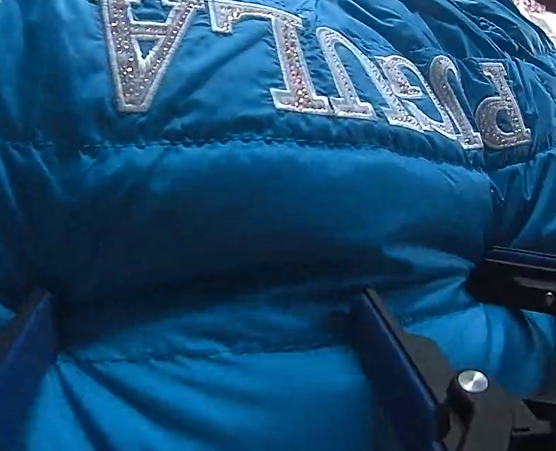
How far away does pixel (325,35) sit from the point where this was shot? Approx. 15.5 cm.
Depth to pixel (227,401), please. Approx. 10.1 cm.
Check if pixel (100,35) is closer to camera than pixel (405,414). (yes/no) No.
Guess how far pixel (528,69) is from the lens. Approx. 21.4 cm.
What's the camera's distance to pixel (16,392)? Approx. 7.6 cm.
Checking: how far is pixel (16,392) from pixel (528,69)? Approx. 28.4 cm.
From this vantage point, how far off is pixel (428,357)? Approx. 9.3 cm.
